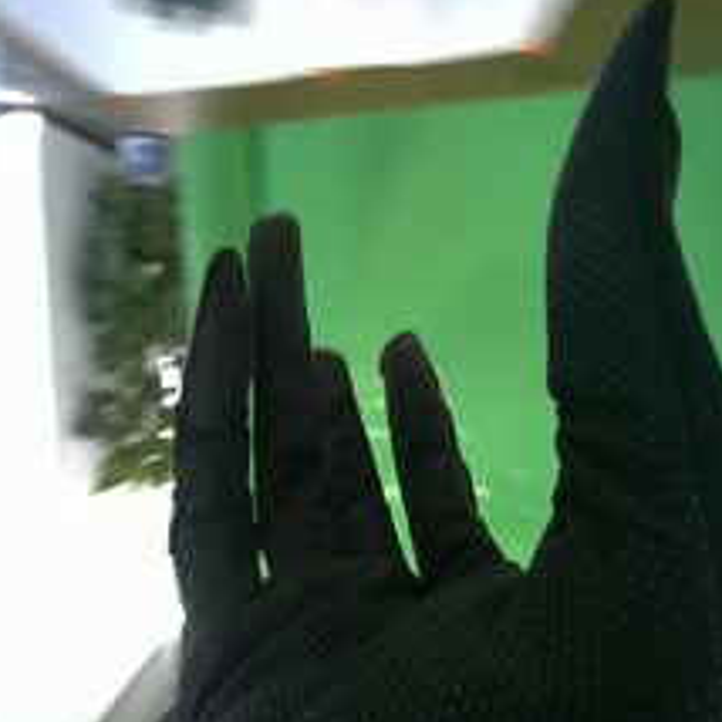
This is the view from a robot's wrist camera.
**Question:** What's the camera depth reading for the point at (430, 38)?
**Answer:** 23.5 cm

**Question:** So how far away from us is the point at (366, 204) in this picture?
**Answer:** 111.2 cm

**Question:** The point at (403, 224) is how far from the camera?
**Answer:** 109.5 cm

**Question:** Does the camera see the point at (450, 268) from a shorter distance than the point at (89, 652)?
**Answer:** yes

**Question:** Find the real distance, not the image one, between the point at (89, 652) and the point at (366, 204).
**Answer:** 267.7 cm

